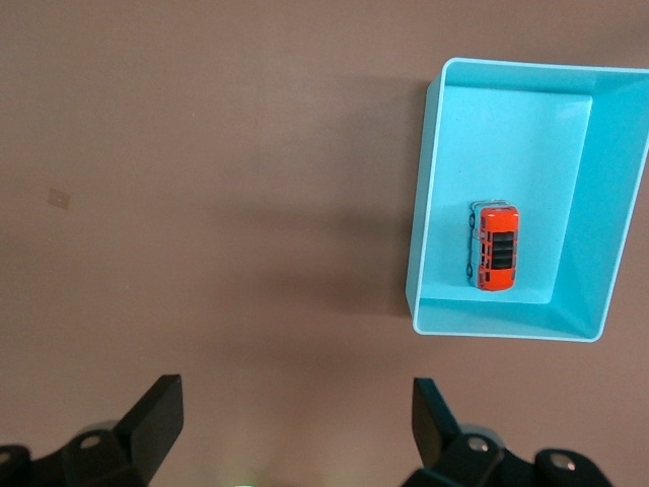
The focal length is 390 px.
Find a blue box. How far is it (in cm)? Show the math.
Pixel: (426, 203)
Opposite edges: (520, 338), (536, 63)
Apparent span = √((536 − 520)² + (338 − 63)²) = 275 px
Actual span ≈ 31.6 cm
Distance from the camera = focal length × actual span ÷ apparent span = 390 × 31.6 ÷ 275 = 44.8 cm
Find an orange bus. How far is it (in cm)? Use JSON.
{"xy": [497, 250], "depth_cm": 50.7}
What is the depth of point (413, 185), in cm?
54.0
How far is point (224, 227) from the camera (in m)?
0.55
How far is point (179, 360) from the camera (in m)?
0.60
